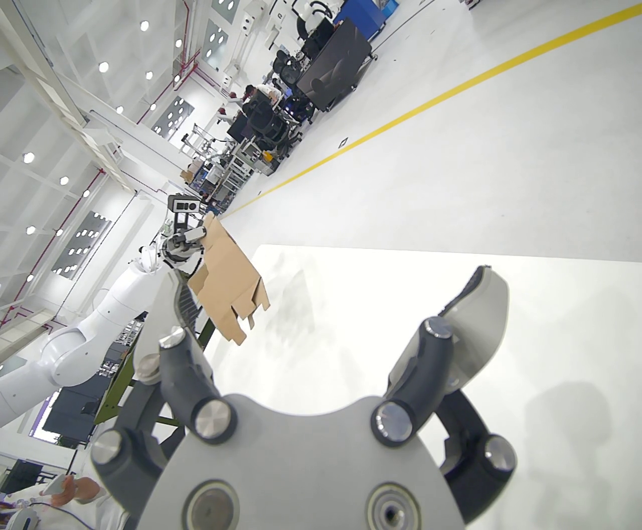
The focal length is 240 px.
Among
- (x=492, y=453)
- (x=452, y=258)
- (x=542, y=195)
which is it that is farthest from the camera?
(x=542, y=195)

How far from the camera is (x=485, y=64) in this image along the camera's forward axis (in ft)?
3.80

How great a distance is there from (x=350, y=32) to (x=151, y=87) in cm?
451.2

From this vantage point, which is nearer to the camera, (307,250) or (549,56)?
(307,250)

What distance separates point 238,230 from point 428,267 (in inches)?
119.72

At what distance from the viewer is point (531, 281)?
0.21m

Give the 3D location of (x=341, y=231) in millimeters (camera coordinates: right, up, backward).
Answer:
(127, 102, -1404)

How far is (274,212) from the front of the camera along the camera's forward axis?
2.42 meters

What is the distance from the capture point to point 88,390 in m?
3.18

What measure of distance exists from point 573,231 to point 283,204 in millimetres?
2087

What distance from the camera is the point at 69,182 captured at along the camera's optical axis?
4.42 metres

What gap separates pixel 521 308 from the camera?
0.678ft

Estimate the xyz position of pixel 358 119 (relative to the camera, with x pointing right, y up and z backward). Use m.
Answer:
(0.326, 1.090, -2.003)

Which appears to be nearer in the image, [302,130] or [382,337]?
[382,337]

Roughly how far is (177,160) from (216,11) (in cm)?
296.5

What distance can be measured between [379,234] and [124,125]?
15.361 ft

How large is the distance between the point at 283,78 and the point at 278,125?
49.0 cm

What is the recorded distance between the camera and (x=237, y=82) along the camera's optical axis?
15.362ft

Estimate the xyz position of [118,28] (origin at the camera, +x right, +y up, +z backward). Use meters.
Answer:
(-3.208, 3.476, -3.362)

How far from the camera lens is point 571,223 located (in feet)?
2.12

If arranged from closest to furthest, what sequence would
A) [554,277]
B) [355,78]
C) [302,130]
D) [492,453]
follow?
[492,453] < [554,277] < [355,78] < [302,130]

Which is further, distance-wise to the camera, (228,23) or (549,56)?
(228,23)

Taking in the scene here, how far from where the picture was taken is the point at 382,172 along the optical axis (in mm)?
1392
